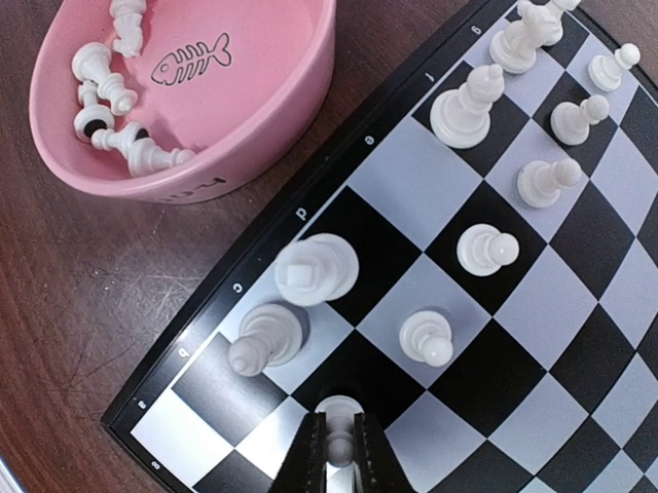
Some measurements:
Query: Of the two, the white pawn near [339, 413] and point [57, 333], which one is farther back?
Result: Point [57, 333].
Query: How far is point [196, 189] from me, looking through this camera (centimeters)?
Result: 10.4 centimeters.
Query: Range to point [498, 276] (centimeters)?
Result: 10.3 centimeters.
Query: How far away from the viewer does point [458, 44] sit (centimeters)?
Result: 10.8 centimeters.
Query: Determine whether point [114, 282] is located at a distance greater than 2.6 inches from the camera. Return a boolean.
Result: True
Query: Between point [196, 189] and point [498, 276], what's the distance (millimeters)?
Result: 100 millimeters.
